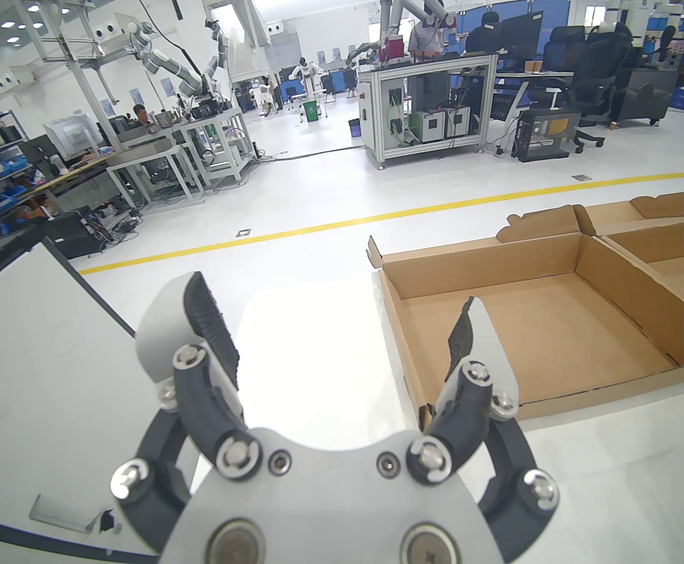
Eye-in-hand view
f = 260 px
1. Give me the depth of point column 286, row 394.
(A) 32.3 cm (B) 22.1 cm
A
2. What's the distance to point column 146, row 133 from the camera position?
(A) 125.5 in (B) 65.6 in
A
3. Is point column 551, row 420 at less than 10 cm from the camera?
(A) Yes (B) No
B
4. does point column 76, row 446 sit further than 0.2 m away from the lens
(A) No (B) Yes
B
